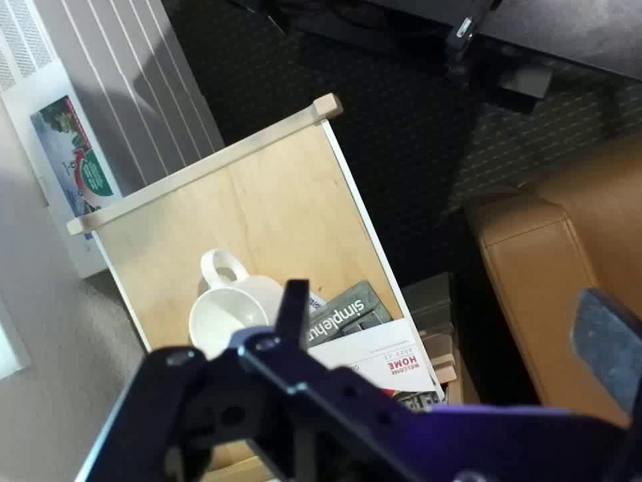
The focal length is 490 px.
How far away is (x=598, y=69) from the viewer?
0.46 m

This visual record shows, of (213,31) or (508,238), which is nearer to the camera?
(508,238)

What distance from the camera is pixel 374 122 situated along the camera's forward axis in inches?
49.19

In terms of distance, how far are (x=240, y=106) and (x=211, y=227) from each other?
0.79 meters

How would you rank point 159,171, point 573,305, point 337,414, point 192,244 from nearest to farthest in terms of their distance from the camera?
point 337,414 → point 573,305 → point 192,244 → point 159,171

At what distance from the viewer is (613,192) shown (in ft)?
2.35

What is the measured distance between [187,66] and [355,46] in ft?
1.39

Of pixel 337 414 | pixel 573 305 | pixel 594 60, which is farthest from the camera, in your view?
pixel 573 305

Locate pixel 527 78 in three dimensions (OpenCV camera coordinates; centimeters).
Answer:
(48.4, -38.1, 112.0)

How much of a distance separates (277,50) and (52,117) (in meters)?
0.66

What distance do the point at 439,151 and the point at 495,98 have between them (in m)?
0.18

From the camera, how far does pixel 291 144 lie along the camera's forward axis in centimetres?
57.5

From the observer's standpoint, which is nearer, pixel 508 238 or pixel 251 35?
pixel 508 238

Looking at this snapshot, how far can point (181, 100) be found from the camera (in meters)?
1.12

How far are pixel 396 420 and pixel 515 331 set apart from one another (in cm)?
52.5

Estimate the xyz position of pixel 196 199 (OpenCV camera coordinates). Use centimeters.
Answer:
(-15.2, -5.1, 61.8)

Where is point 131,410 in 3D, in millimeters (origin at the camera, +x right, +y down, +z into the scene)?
(-35, 31, 93)

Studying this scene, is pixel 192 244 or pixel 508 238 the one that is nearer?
pixel 508 238

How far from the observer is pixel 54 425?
0.64m

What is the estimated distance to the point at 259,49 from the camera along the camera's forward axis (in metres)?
1.29

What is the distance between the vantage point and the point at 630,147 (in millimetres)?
752

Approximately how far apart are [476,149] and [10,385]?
40.70 inches

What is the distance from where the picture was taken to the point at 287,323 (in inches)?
5.06
